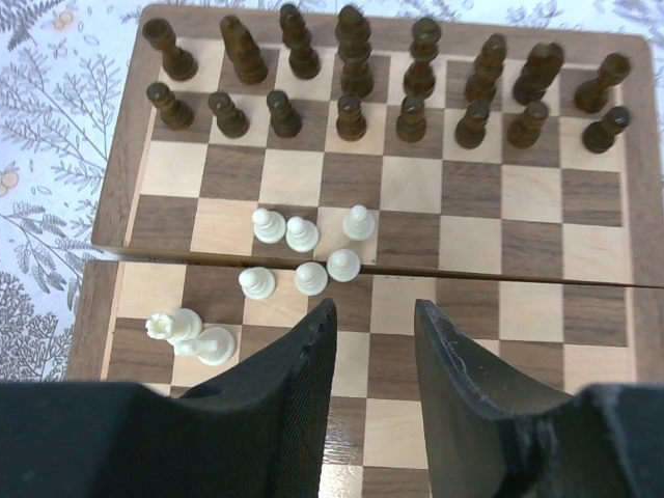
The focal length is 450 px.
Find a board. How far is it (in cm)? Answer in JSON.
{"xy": [544, 213], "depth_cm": 22.6}
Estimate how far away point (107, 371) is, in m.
0.21
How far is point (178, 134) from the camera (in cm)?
23.5
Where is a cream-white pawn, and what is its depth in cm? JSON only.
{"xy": [256, 279], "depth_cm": 20.0}
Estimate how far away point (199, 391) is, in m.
0.08
